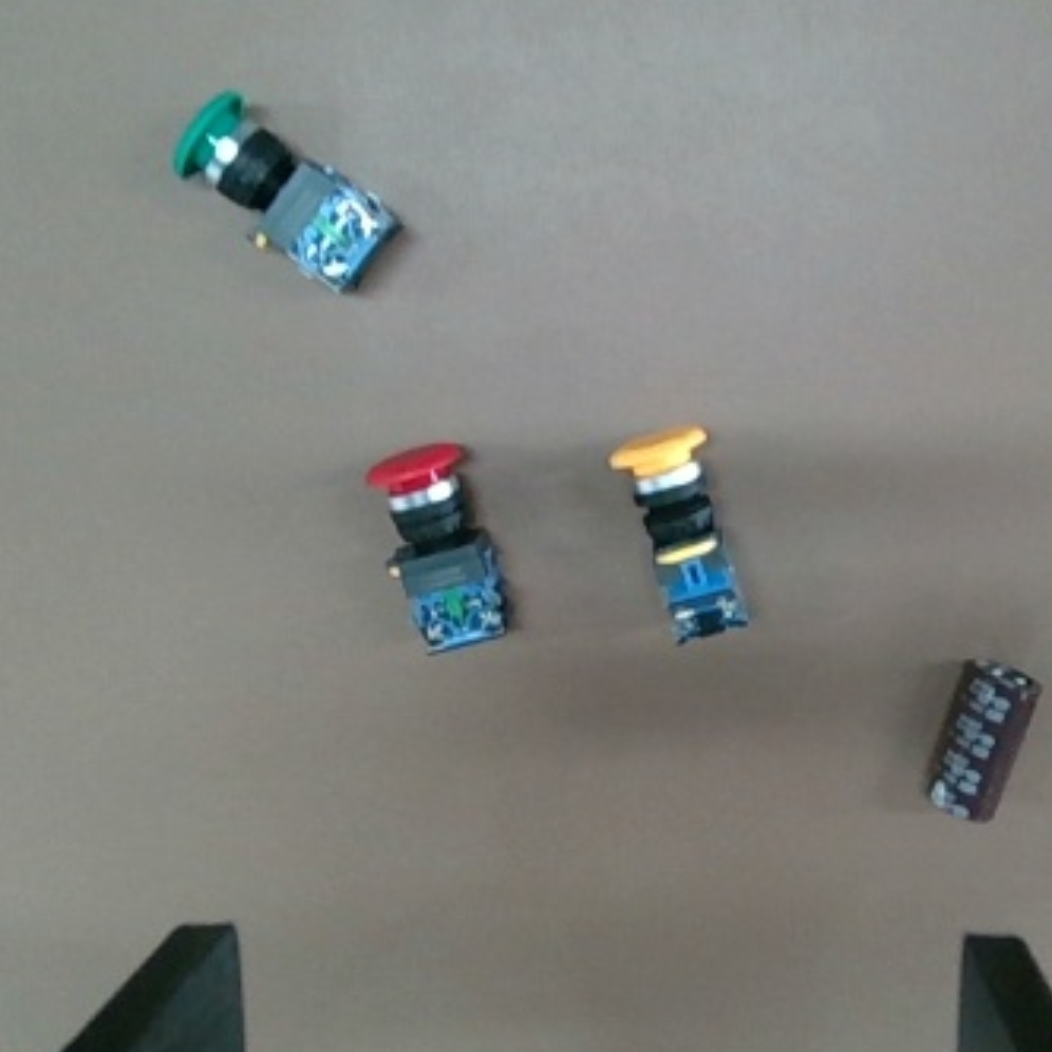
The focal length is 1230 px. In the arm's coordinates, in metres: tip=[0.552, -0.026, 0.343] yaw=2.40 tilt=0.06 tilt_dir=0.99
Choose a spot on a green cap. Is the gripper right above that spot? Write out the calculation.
Green cap: at (217, 118)
Spot straight below the gripper: (648, 530)
Error right in the image ≈ -0.154 m
Error up in the image ≈ 0.155 m
Image right, in the arm's axes = (cos(yaw), sin(yaw)) = (cos(2.40), sin(2.40)) = (-0.737, 0.675)
Image up, in the arm's axes = (-sin(yaw), cos(yaw)) = (-0.675, -0.737)
Move = error right × image right + error up × image up = -0.154 × (-0.737, 0.675) + 0.155 × (-0.675, -0.737) = (0.009, -0.218) m
Goal = tip + move = (0.552, -0.026) + (0.009, -0.218) = (0.561, -0.244) m
Length of the move = √(0.009² + (-0.218)²) = 0.218 m
Lined up (within 0.02 m)? 0.218 ≥ 0.02, so no
